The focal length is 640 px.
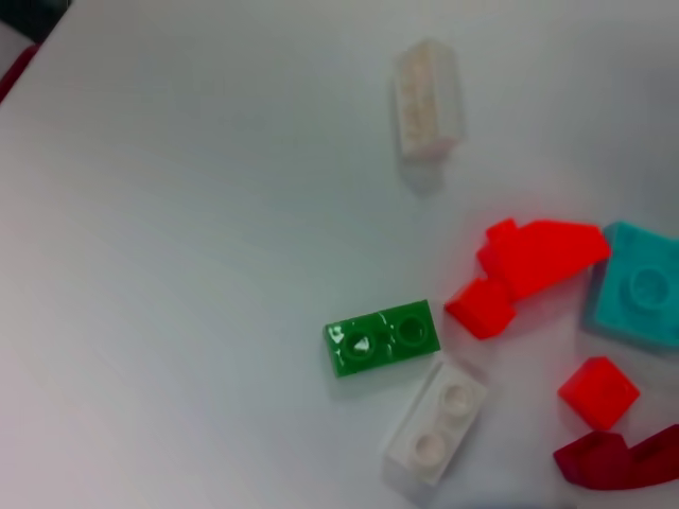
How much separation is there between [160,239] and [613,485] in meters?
0.15

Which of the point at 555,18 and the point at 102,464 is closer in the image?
the point at 102,464

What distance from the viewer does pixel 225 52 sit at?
0.20 m

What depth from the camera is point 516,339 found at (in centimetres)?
19.6

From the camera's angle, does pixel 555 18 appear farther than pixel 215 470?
Yes

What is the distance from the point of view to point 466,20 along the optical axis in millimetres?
214

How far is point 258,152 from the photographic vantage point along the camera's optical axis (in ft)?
0.65

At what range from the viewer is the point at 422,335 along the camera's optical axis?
0.18m

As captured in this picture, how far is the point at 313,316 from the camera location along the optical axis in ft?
0.63

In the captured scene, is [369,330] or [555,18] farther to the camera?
[555,18]

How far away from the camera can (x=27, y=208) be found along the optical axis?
0.19 m

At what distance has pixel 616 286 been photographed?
194mm

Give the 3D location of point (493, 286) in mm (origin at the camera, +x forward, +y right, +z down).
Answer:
(188, 43, 8)

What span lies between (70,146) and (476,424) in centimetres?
14.6

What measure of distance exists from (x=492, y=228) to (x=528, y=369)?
44 mm

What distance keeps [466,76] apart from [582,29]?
0.04 meters

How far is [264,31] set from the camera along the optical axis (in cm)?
20.7

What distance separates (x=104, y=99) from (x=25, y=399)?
9.1 centimetres

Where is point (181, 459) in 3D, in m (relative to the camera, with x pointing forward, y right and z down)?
(0.180, -0.045, 0.056)

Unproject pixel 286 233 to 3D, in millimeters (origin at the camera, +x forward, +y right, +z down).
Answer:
(195, -18, -7)

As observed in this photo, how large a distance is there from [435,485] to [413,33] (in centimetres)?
14.1
